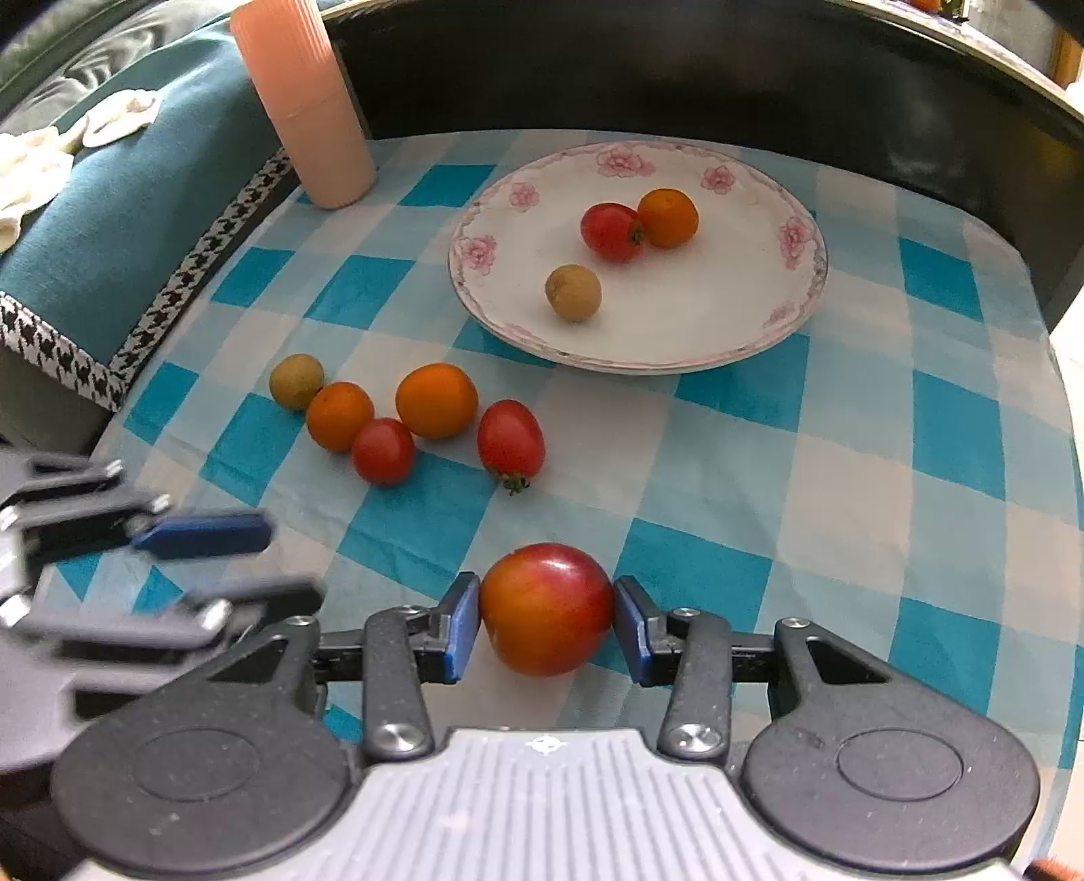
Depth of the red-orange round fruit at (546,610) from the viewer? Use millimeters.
About 125 mm from the camera.
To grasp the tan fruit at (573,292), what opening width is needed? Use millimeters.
I'd estimate 25 mm.
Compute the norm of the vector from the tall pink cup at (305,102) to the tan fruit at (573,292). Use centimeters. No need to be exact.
About 24 cm, straight-line.
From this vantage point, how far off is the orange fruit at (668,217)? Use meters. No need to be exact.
0.22 m from the camera.
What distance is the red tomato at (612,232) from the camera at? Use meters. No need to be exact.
Close to 0.22 m.
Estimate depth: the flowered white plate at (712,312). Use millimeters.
Its depth is about 217 mm.
